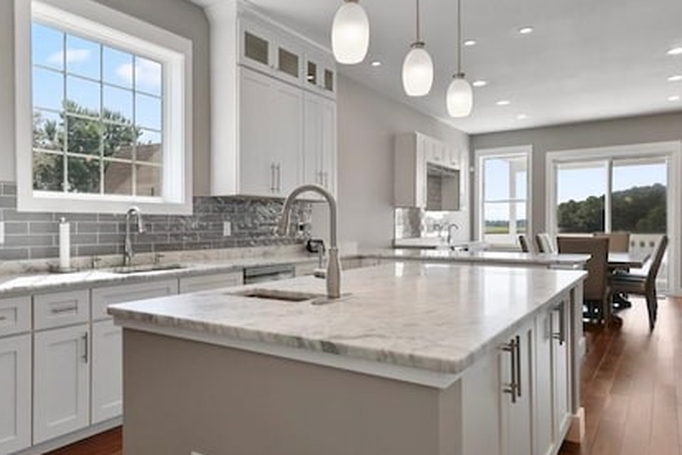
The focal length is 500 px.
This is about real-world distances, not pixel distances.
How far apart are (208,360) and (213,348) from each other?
0.13ft

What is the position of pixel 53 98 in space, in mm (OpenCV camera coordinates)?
(-1736, -778, 2890)

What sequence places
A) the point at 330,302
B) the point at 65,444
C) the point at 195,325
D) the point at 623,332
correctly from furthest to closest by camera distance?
the point at 623,332 → the point at 65,444 → the point at 330,302 → the point at 195,325

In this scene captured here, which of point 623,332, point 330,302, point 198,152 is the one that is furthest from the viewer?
point 623,332

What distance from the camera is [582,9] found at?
4060 millimetres

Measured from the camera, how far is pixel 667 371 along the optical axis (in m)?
4.00

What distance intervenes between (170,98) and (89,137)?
0.72m

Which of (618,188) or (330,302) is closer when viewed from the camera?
(330,302)

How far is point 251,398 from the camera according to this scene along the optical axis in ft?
4.31

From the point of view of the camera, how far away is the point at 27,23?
8.57 feet

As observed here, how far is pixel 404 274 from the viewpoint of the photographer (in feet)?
8.58

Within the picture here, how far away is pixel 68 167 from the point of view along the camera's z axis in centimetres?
296

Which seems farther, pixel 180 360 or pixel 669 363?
pixel 669 363

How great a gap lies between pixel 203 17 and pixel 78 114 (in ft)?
4.30

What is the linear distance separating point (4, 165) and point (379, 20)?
299 centimetres

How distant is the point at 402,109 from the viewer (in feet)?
22.8

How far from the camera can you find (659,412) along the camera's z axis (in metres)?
3.14

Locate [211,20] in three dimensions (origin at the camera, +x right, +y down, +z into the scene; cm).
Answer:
(-101, -159, 381)

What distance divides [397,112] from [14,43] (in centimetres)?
493

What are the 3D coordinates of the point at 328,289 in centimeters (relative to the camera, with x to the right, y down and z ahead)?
(-5, 22, 181)

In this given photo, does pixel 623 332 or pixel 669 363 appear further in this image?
pixel 623 332

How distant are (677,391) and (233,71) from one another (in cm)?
377

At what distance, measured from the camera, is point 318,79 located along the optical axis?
4.68 m
